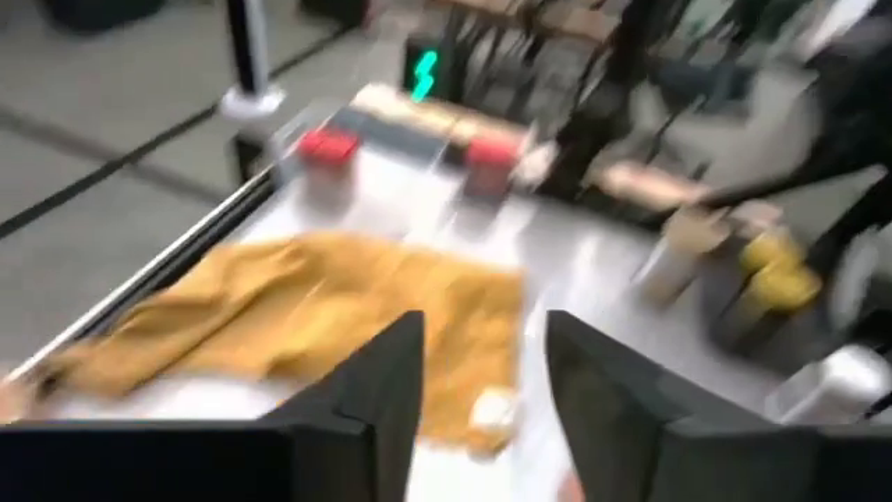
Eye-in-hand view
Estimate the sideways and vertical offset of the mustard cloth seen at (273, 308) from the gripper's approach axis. 18.9 centimeters left / 15.2 centimeters down
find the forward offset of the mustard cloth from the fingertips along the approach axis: around 31.5 centimeters
